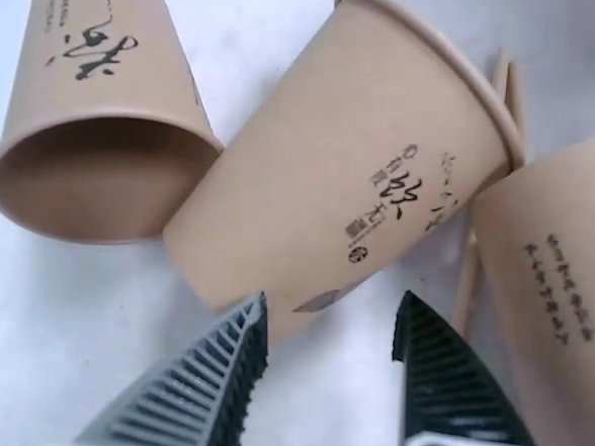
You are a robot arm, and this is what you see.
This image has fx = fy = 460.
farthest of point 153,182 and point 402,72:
point 153,182
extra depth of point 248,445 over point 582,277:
6.8 cm
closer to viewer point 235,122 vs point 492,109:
point 492,109
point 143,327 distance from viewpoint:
18.7 cm
